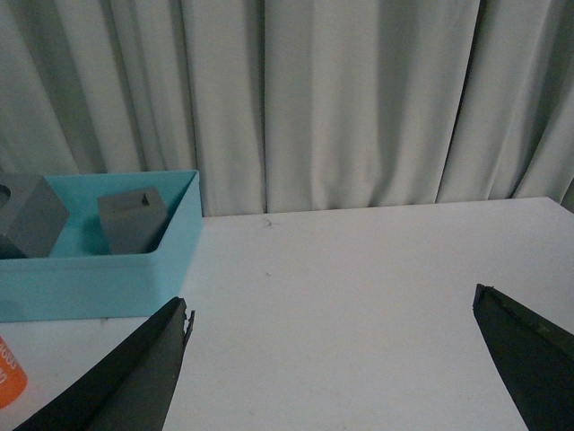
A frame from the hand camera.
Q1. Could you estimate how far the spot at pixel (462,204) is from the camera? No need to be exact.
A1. 68cm

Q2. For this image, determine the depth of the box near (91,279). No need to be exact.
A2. 41cm

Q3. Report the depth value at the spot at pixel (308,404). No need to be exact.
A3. 35cm

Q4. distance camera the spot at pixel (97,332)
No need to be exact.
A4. 44cm

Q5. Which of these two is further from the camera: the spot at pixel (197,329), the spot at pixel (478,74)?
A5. the spot at pixel (478,74)

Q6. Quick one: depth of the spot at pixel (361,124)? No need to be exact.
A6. 59cm

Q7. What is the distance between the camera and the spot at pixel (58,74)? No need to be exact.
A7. 53cm

